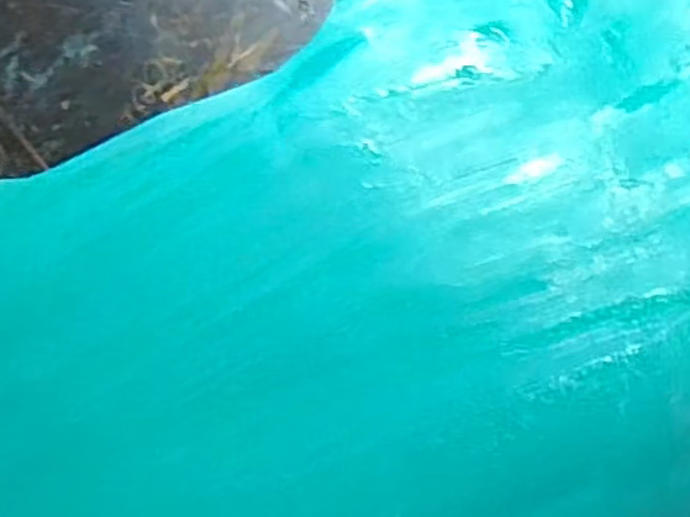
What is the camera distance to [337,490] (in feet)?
1.380

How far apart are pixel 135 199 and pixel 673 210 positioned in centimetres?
27.9

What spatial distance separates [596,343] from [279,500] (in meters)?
0.180

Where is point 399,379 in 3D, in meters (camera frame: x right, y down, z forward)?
(0.030, 0.058, 0.407)

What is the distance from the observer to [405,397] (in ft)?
1.333

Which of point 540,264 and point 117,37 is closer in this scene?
point 540,264

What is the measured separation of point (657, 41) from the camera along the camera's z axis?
36.7 centimetres

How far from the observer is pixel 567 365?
385 millimetres

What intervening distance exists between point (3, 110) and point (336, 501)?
26.8 cm

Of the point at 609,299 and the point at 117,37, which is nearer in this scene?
the point at 609,299

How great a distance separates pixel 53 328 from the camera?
18.72 inches

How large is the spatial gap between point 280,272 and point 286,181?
4.6 cm

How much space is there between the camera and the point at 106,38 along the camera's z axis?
0.436 m

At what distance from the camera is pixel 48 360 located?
1.575 ft

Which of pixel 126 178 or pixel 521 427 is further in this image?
pixel 126 178

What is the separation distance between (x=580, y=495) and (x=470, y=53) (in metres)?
0.225

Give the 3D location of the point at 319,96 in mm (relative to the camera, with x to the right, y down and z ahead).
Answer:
(-12, -84, 405)

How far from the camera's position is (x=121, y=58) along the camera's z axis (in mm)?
434

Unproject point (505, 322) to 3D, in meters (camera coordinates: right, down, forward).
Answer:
(0.081, 0.031, 0.392)

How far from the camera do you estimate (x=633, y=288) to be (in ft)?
1.235

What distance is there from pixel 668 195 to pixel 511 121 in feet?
0.287
